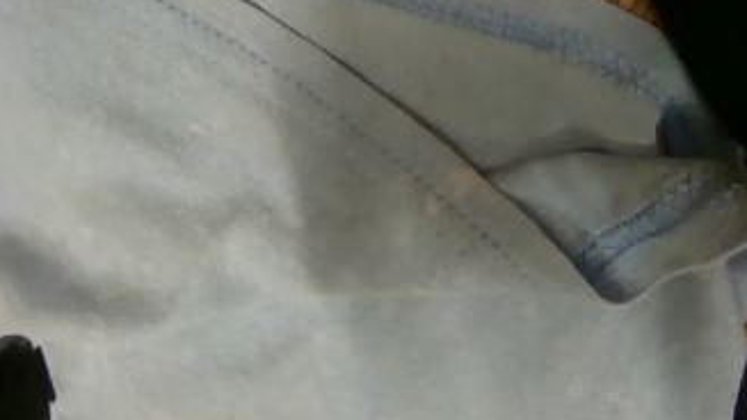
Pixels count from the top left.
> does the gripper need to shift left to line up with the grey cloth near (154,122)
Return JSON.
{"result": true}
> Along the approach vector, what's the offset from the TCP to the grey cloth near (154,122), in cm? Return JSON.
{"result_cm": 8.0}
